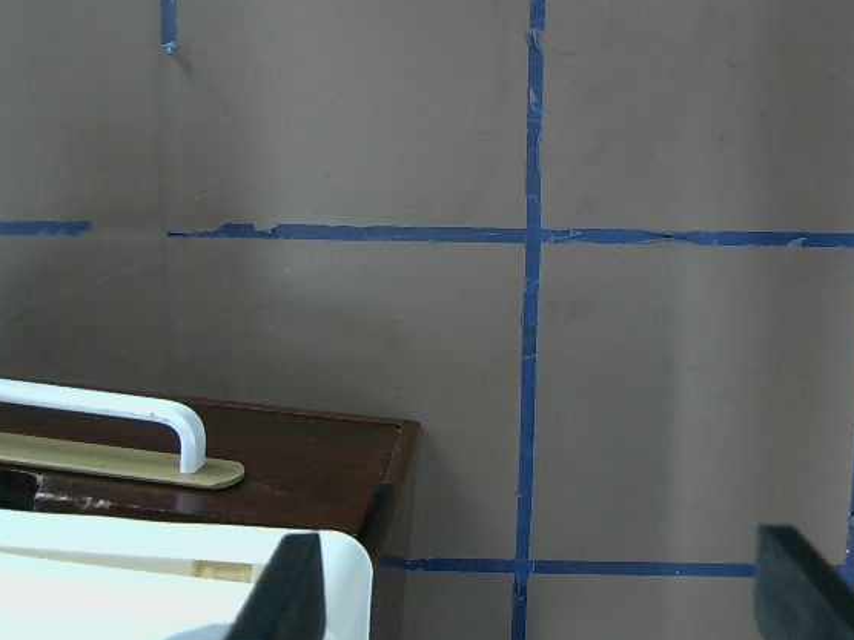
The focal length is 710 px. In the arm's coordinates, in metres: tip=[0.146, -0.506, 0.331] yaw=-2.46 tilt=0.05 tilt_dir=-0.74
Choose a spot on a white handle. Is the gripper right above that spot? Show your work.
White handle: at (175, 415)
Where the gripper would land: (503, 342)
Gap right in the image ≈ -0.156 m
Gap up in the image ≈ -0.008 m
Image right, in the arm's axes = (cos(yaw), sin(yaw)) = (cos(-2.46), sin(-2.46)) = (-0.777, -0.630)
Image up, in the arm's axes = (-sin(yaw), cos(yaw)) = (0.630, -0.777)
Move = gap right · image right + gap up · image up = -0.156 · (-0.777, -0.630) + (-0.008) · (0.630, -0.777) = (0.116, 0.104) m
Goal = tip + move = (0.146, -0.506) + (0.116, 0.104) = (0.262, -0.402) m
Distance to move = √(0.116² + 0.104²) = 0.156 m
Lined up (within 0.02 m)? 0.156 ≥ 0.02, so no
